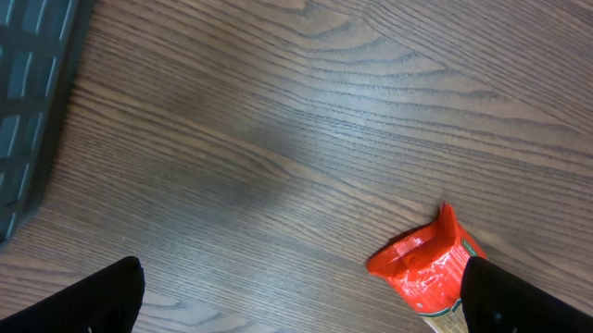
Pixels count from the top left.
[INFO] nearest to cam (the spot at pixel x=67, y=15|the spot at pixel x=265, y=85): the spot at pixel x=67, y=15
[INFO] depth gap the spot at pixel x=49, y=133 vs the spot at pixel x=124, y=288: 5.1 inches
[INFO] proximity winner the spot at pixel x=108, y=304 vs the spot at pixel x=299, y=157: the spot at pixel x=108, y=304
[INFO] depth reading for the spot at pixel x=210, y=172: 10.1 inches
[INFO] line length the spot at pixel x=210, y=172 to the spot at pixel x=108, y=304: 7.2 inches
